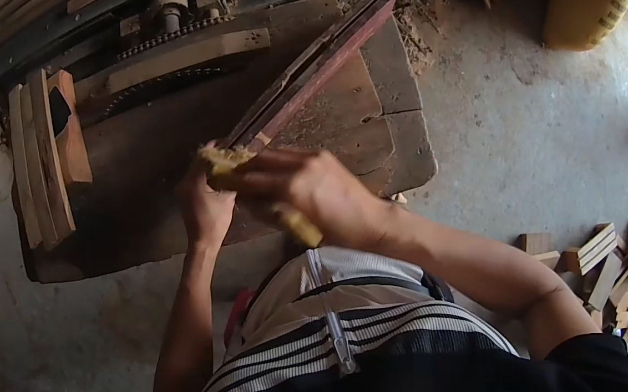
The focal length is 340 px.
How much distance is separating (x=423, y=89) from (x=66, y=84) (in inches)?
51.64

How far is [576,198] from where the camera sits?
4.300 ft

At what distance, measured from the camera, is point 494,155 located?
4.390ft

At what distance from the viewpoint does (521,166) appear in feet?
4.332

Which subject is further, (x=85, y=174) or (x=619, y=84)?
(x=619, y=84)

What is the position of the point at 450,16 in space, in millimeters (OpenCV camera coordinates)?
(657, -836, 1355)

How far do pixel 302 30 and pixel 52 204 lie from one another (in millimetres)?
480

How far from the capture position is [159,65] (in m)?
0.447

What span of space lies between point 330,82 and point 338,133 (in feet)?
0.264

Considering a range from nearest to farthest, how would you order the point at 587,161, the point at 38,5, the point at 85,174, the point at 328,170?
the point at 328,170 < the point at 85,174 < the point at 38,5 < the point at 587,161

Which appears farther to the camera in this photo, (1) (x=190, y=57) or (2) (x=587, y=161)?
(2) (x=587, y=161)

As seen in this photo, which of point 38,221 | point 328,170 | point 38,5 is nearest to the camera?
point 328,170

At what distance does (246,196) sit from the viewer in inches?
11.56

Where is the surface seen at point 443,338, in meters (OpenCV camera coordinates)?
(0.080, 0.088, 0.186)

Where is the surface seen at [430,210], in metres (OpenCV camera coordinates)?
(0.464, 0.063, 1.313)

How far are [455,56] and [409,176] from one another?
115.1 centimetres

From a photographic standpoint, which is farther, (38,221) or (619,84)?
(619,84)

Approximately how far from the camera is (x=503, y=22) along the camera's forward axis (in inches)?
52.80

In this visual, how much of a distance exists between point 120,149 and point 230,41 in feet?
0.816

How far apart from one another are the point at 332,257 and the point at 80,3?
29.95 inches

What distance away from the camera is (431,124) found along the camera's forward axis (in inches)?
52.80

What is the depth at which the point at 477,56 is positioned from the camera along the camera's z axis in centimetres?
135.6

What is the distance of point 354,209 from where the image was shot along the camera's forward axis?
28.5 cm
